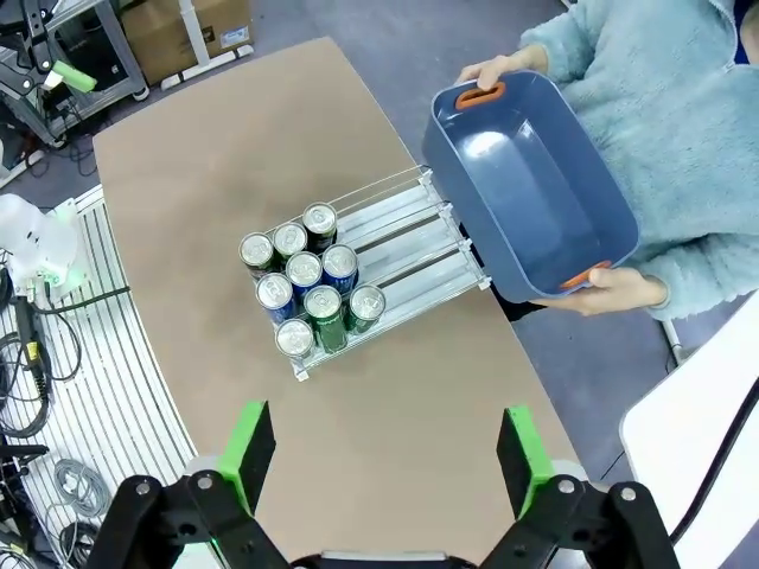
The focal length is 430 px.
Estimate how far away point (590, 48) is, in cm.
54.8
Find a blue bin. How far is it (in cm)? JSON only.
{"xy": [530, 189], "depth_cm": 56.6}
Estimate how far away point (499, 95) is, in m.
0.525
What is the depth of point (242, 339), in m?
0.701
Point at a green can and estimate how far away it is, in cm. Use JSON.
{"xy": [323, 302], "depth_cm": 58.6}
